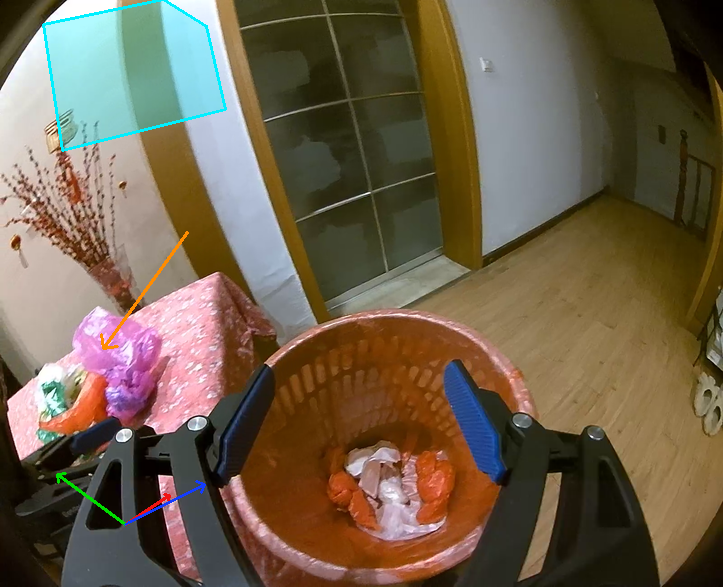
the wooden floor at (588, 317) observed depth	108 cm
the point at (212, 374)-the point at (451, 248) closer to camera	the point at (212, 374)
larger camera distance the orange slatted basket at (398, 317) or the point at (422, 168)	the point at (422, 168)
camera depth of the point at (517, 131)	128 cm
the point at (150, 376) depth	26 cm
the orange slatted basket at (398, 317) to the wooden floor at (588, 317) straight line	138 cm
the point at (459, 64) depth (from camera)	91 cm
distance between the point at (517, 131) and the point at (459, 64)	61 cm
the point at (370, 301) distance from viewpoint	158 cm
